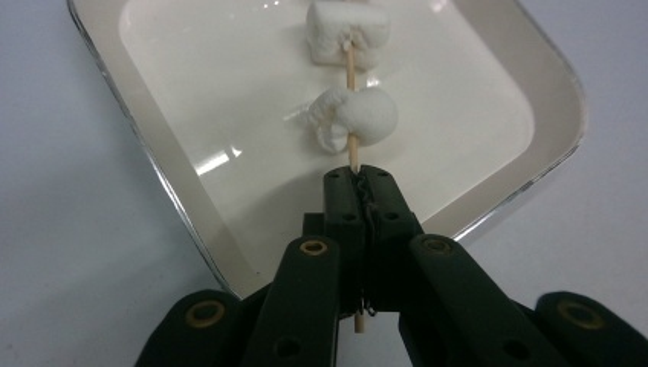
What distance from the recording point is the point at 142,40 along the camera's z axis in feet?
0.412

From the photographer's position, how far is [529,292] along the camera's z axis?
0.402 feet

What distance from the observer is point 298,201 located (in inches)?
4.64

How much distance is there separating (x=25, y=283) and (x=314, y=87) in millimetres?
115

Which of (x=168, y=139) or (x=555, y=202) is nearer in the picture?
(x=168, y=139)

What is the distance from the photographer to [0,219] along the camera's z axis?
0.104 m

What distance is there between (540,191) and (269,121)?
112 millimetres

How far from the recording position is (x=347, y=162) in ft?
0.408

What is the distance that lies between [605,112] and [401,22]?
103mm

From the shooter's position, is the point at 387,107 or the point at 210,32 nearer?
the point at 387,107

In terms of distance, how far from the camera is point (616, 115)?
0.151m

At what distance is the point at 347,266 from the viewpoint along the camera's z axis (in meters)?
0.078

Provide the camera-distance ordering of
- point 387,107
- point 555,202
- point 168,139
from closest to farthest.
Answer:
point 387,107 → point 168,139 → point 555,202

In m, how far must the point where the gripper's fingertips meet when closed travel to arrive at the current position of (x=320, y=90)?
0.048

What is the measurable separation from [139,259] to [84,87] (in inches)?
2.61

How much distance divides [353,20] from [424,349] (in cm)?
9.1

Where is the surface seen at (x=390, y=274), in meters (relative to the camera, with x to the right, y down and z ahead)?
(0.016, 0.021, 0.078)

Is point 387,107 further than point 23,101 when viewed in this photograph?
No

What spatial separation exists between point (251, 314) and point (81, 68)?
117mm

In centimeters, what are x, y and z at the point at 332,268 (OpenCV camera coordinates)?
(0.2, 1.7, 6.5)

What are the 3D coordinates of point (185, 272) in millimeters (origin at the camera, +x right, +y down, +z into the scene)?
(-45, 29, 108)

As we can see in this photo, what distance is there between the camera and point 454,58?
0.143 m

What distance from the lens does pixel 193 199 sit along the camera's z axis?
10.7 cm

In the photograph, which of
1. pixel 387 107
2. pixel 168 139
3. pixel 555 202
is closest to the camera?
pixel 387 107

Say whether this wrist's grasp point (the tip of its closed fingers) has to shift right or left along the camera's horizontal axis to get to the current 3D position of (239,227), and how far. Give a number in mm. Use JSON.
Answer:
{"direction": "left", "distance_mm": 38}

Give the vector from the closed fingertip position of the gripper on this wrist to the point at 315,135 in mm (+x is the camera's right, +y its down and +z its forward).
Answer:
(-13, -26, 11)

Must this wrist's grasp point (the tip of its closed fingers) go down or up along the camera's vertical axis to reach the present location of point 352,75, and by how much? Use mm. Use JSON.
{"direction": "up", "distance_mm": 41}
